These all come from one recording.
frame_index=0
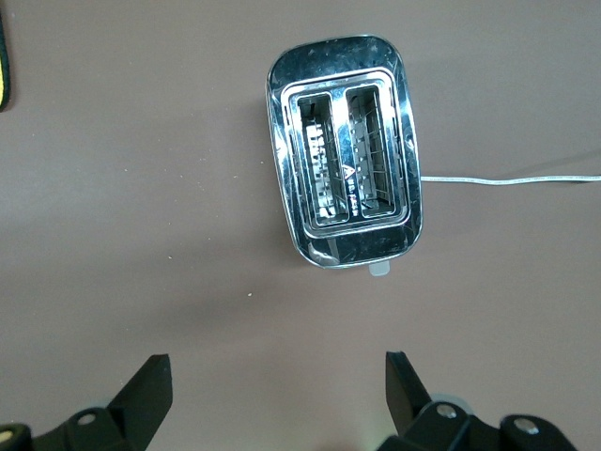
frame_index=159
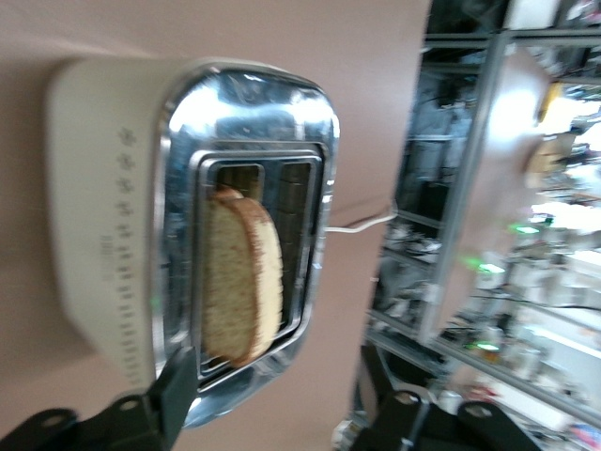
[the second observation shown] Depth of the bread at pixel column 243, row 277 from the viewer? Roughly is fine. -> 19 cm from the camera.
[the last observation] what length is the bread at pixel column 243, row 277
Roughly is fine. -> Best guess, 10 cm.
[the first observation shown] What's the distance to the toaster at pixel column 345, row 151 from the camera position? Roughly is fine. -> It's roughly 39 cm from the lens.
